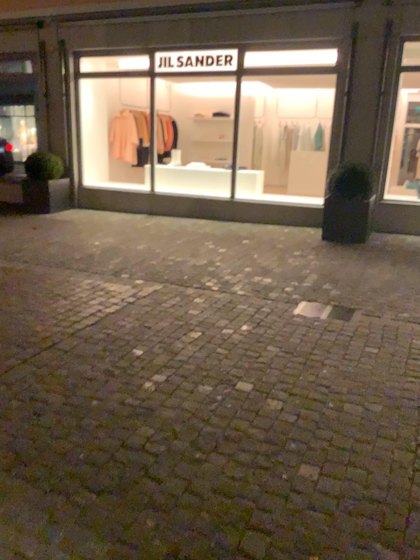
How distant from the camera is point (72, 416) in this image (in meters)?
2.47

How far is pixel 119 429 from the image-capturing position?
7.76 feet

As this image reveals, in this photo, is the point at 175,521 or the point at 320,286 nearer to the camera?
the point at 175,521

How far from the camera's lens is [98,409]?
254 cm

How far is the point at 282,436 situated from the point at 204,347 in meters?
1.11

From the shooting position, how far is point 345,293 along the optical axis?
181 inches

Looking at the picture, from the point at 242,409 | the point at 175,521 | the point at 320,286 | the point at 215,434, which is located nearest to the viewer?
the point at 175,521

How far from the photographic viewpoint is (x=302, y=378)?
291 cm

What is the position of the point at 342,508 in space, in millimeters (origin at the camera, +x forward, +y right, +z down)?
(1912, 526, 904)

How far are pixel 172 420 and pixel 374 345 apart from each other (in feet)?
5.57

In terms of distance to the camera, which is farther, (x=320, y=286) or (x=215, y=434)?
(x=320, y=286)

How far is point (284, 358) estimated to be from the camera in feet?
10.4

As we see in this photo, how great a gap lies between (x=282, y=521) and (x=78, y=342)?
198 cm

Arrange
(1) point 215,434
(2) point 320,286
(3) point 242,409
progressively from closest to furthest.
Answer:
(1) point 215,434
(3) point 242,409
(2) point 320,286

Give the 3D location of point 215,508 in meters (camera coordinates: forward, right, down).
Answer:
(1.91, 0.02, 0.90)

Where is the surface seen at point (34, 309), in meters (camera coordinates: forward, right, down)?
(3.96, -1.45, 0.24)

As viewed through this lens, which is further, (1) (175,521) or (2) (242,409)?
(2) (242,409)

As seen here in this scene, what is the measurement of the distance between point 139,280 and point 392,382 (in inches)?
108

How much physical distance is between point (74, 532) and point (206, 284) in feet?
10.4

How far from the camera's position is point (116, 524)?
5.95 ft

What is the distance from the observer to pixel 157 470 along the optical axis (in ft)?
6.88

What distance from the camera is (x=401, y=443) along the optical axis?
2.30 m

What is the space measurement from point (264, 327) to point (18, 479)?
7.04ft
